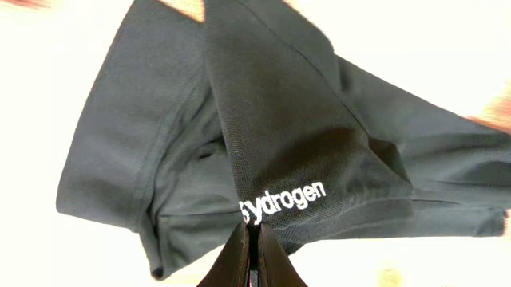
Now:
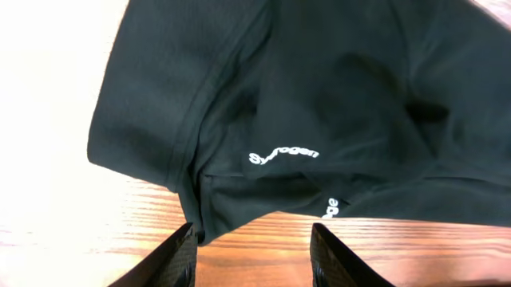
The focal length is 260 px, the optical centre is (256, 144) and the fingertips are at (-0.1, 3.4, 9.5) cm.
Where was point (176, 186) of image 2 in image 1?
[137, 228]
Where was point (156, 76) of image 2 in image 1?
[115, 137]
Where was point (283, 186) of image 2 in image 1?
[230, 220]
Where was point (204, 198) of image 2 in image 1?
[162, 236]
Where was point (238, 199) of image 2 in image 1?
[193, 234]
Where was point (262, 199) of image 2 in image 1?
[214, 233]
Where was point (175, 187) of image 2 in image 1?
[135, 228]
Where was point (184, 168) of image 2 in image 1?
[143, 211]
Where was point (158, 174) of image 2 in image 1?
[119, 218]
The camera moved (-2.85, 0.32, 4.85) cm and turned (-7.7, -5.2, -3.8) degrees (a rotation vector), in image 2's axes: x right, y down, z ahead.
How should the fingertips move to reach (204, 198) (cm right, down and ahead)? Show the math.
Match in image 1: (162, 236)
Lens distortion: small
With the camera's turn undone = (162, 236) rotated by (7.7, 5.2, 3.8) degrees = (186, 191)
Disparity in x = 186 - 204 = -18 px
Pixels from centre = 186 - 256 = -70 px
Depth = (focal length · move right - pixels from centre · move ahead) / disparity = (260 · (-2.85) - (-70) · 4.85) / (-18) = (-741 - (-339.5)) / (-18) = -401.5 / (-18) = 22.3 cm
Right of the camera = (x - centre x) · depth / focal length = (204 - 256) · 22.3 / 260 = -4.5 cm
Down from the camera = (y - centre y) · depth / focal length = (198 - 144) · 22.3 / 260 = 4.6 cm
From the fingertips = (right, down, depth) - fingertips = (-4.5, 4.6, 22.3) - (-0.1, 3.4, 9.5) = (-4.4, 1.2, 12.8) cm
Is that point where the fingertips would close? no
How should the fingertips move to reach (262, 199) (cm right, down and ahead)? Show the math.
Match in image 1: (214, 233)
Lens distortion: small
With the camera's turn undone = (214, 233) rotated by (7.7, 5.2, 3.8) degrees = (235, 193)
Disparity in x = 235 - 262 = -27 px
Pixels from centre = 235 - 256 = -21 px
Depth = (focal length · move right - pixels from centre · move ahead) / disparity = (260 · (-2.85) - (-21) · 4.85) / (-27) = (-741 - (-101.85)) / (-27) = -639.15 / (-27) = 23.7 cm
Right of the camera = (x - centre x) · depth / focal length = (262 - 256) · 23.7 / 260 = 0.5 cm
Down from the camera = (y - centre y) · depth / focal length = (199 - 144) · 23.7 / 260 = 5.0 cm
From the fingertips = (right, down, depth) - fingertips = (0.5, 5.0, 23.7) - (-0.1, 3.4, 9.5) = (0.6, 1.6, 14.2) cm
Is that point where the fingertips would close? no
